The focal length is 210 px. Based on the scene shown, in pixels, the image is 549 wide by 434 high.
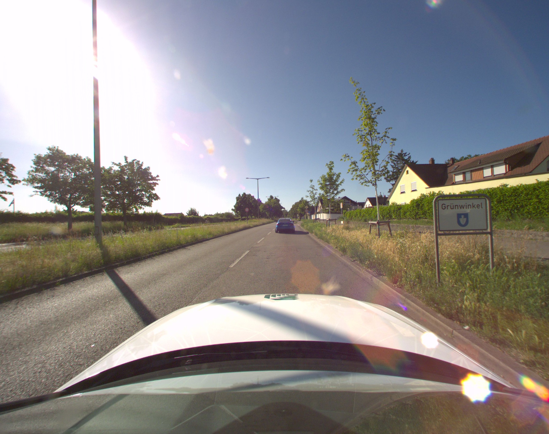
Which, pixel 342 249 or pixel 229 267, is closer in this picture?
pixel 229 267

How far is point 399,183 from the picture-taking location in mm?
30829

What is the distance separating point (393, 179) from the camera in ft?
225

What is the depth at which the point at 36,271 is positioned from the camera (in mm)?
4991

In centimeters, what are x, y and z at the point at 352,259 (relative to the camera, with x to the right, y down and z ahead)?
(242, 141, 666)

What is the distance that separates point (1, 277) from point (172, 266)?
332cm

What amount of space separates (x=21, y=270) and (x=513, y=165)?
31.3 meters

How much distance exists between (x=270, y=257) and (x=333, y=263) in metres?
2.37

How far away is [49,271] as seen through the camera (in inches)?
198

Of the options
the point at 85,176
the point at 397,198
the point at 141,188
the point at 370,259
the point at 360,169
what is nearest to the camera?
the point at 370,259

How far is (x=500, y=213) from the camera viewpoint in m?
10.4

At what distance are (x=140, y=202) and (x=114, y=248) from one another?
3332 centimetres

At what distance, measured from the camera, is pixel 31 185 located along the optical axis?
82.7 feet

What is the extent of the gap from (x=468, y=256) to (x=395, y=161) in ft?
14.3

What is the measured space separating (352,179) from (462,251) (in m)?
5.15

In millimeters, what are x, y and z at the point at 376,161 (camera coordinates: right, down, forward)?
(3841, -2090, 8062)

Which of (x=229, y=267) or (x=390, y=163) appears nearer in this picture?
(x=229, y=267)

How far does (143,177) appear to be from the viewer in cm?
3578

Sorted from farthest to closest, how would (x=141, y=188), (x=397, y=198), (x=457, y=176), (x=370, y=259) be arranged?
(x=141, y=188) > (x=397, y=198) > (x=457, y=176) > (x=370, y=259)

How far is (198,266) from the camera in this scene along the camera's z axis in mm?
6461

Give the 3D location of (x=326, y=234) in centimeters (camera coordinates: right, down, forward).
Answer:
(298, 117, 1264)

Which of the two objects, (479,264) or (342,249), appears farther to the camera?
(342,249)

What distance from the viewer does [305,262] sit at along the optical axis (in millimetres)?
6859
